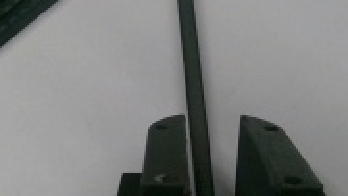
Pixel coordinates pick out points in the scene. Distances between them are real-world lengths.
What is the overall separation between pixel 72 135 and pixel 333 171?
78 millimetres

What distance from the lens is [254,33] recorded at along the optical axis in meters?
0.142

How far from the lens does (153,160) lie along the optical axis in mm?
79

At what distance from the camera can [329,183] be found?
0.382ft

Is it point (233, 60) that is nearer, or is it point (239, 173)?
point (239, 173)

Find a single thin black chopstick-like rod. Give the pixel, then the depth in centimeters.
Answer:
[193, 72], 13.5 centimeters

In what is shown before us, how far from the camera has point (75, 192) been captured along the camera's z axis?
12.1 centimetres

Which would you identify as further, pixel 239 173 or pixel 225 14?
pixel 225 14

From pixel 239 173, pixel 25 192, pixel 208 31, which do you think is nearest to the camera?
pixel 239 173

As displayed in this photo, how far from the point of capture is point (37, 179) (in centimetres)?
12.3

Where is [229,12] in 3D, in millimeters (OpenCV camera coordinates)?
(19, -30, 147)

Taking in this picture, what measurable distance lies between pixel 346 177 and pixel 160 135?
0.197ft

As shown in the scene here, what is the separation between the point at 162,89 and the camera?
0.135m

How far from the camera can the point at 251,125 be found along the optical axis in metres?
0.091

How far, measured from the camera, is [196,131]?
0.125 metres

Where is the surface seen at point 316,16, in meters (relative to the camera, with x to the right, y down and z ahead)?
(0.048, -0.028, 0.143)

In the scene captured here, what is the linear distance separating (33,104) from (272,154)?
3.38 inches

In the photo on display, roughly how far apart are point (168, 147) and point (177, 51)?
0.062m
